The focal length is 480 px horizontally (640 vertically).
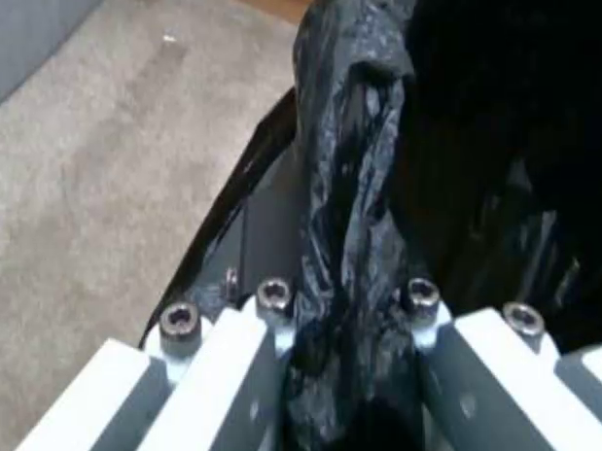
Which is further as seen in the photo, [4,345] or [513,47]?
[4,345]

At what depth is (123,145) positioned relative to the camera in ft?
2.123

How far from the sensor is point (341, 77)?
102 millimetres

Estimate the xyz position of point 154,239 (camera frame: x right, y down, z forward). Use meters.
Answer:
(-0.179, 0.012, 0.570)

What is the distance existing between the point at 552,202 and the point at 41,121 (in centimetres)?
63.1

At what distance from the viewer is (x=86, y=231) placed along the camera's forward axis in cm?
54.9

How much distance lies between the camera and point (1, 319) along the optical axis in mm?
460

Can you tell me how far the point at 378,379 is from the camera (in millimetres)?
90

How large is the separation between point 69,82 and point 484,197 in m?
0.660

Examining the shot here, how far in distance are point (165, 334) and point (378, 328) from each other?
41mm

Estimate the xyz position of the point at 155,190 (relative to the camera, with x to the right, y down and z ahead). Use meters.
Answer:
(-0.193, -0.036, 0.616)

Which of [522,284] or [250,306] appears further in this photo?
[522,284]

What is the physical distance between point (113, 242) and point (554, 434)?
0.550 m

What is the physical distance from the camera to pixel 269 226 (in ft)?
0.369

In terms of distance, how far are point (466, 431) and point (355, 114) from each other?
51mm

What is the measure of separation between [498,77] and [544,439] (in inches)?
5.54

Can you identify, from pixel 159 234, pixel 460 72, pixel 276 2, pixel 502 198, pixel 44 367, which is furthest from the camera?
pixel 276 2

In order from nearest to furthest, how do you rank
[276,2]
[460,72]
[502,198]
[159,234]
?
[460,72]
[502,198]
[159,234]
[276,2]

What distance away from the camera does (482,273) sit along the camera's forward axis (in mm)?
220

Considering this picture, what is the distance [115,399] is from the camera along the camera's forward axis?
7.4 centimetres

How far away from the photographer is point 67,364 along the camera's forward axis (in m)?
0.454

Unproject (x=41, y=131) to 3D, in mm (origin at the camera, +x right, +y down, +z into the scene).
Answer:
(-353, -95, 618)

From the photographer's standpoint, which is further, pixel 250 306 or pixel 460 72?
pixel 460 72
